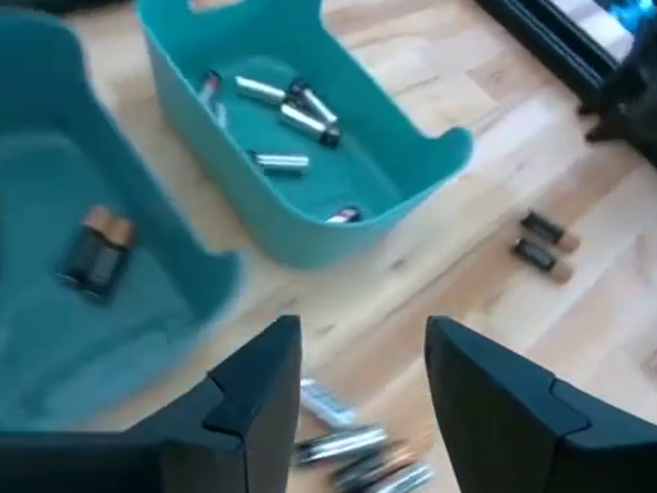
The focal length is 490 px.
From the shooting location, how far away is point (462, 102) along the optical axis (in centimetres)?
46.3

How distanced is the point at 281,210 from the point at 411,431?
0.15 metres

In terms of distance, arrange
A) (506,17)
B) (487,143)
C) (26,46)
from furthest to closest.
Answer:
1. (506,17)
2. (487,143)
3. (26,46)

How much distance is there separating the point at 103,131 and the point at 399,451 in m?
0.25

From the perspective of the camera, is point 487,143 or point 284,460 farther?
point 487,143

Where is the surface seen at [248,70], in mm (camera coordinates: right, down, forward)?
(-64, -139, 391)

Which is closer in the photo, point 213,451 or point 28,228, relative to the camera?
point 213,451

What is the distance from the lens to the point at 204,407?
66 mm

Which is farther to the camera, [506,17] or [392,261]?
[506,17]

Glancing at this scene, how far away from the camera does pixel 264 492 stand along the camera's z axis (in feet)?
0.24

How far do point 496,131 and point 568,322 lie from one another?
0.614ft

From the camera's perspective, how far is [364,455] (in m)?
0.27

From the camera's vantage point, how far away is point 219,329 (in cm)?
28.5

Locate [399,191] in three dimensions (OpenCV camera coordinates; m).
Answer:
(0.053, -0.040, 0.370)

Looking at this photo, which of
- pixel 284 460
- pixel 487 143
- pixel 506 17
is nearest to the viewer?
pixel 284 460

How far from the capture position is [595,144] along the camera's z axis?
1.619ft

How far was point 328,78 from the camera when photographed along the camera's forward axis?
0.38 metres

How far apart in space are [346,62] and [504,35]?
27.0 centimetres

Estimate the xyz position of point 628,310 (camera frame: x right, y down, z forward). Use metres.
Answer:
(0.239, 0.051, 0.393)

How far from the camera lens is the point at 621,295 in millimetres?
398

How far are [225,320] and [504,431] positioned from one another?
23.7 centimetres

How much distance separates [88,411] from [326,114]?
0.861 ft

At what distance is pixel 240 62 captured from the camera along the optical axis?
0.39m
